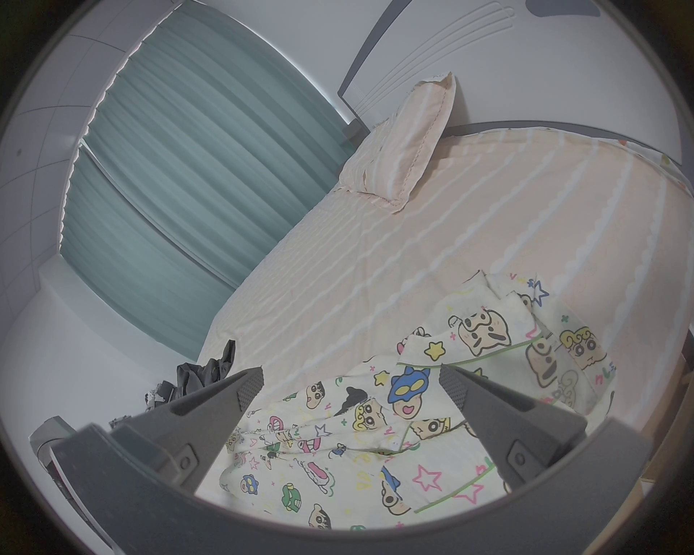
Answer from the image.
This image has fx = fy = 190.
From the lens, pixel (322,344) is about 33 centimetres away.
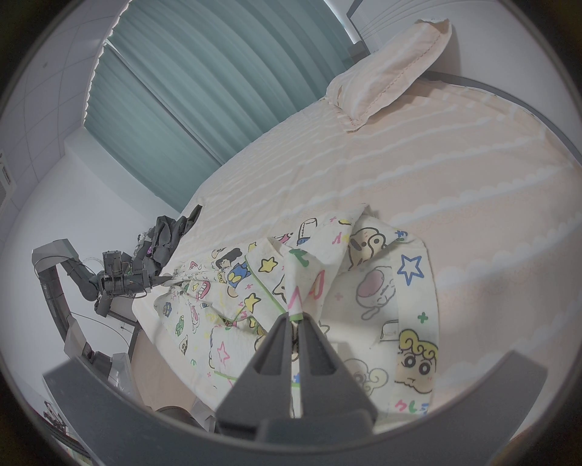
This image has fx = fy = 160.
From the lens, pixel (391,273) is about 13 centimetres away.
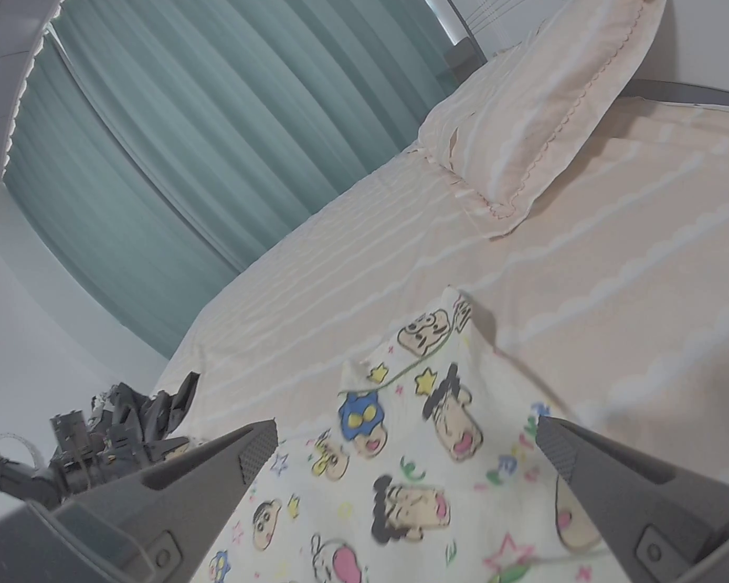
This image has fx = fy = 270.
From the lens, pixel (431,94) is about 118 centimetres away.
